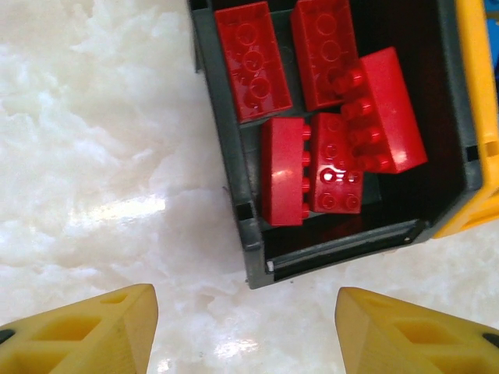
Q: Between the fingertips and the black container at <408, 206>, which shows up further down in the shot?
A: The fingertips.
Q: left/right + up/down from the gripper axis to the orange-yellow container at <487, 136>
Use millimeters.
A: Right 113 millimeters, then up 32 millimeters.
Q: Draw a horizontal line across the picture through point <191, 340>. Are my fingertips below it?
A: No.
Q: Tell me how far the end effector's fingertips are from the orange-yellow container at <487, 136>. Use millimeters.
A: Approx. 137 millimeters.
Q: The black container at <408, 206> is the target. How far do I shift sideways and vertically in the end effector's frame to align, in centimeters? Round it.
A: Right 10 centimeters, then down 2 centimeters.
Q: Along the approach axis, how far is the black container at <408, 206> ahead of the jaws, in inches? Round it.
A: Approx. 4 inches.
